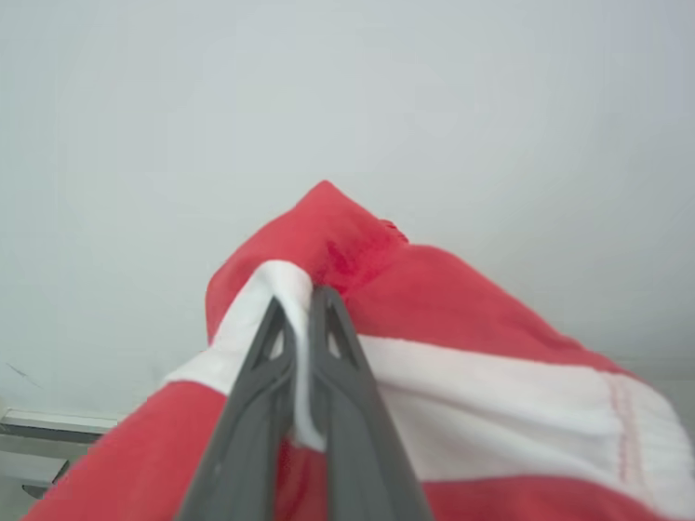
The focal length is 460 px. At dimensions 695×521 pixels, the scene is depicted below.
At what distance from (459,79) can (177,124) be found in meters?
0.245

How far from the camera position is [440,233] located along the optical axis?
0.428m

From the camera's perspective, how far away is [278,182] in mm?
424

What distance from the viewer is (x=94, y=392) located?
2.051ft

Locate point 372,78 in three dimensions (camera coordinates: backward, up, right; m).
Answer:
(-0.370, 0.144, 0.019)

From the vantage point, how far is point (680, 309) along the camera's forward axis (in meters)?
0.439

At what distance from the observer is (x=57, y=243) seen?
0.494m

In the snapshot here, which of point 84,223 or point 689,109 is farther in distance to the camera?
point 84,223

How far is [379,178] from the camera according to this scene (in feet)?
1.347

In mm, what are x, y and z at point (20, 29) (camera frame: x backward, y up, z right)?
(-377, 209, -291)

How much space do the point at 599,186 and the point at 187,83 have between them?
356mm

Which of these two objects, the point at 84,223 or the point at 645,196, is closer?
the point at 645,196

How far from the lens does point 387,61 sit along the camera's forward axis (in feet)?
1.191

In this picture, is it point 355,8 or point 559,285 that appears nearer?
point 355,8

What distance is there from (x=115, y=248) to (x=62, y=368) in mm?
262

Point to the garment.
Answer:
[490, 419]

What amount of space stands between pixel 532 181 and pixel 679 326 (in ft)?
0.687

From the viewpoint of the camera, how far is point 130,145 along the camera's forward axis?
422 mm
